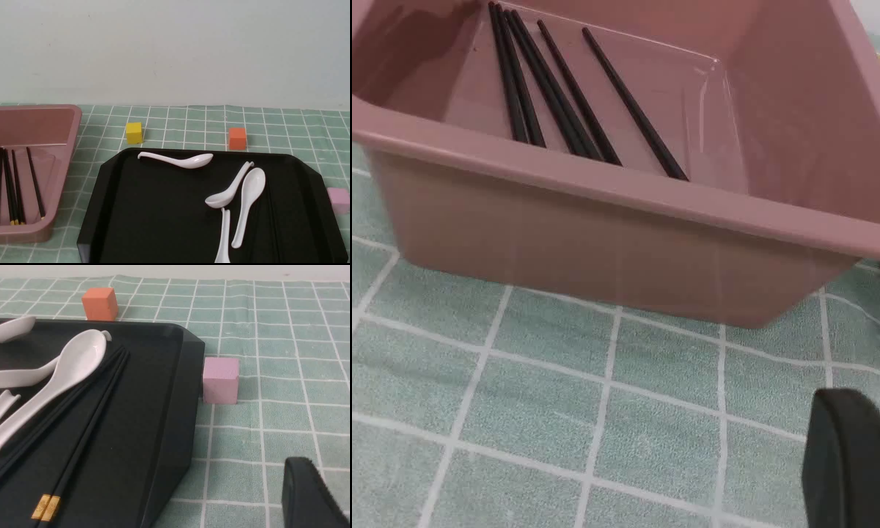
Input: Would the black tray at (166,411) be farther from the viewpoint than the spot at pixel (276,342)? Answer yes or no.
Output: No.
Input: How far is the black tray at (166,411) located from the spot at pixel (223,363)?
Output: About 7.8 cm.
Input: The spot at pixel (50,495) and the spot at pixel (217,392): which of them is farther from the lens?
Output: The spot at pixel (217,392).
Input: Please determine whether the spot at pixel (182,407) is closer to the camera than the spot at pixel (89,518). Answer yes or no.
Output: No.
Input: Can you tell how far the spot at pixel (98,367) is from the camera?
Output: About 38.6 cm.
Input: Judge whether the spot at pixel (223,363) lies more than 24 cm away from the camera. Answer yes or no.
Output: Yes.
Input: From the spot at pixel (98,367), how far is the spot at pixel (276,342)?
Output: About 22.6 cm.
